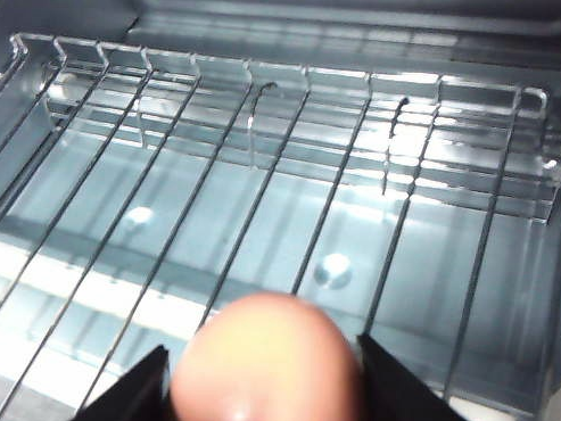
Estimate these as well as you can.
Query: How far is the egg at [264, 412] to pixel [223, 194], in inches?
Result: I'd say 7.1 inches.
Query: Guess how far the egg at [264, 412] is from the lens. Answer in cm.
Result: Roughly 9.2 centimetres.
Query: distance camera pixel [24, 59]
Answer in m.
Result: Depth: 0.280 metres.
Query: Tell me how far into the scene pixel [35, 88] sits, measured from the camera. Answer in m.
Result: 0.290 metres from the camera.
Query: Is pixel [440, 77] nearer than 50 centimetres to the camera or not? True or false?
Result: true
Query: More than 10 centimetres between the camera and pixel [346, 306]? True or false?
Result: true
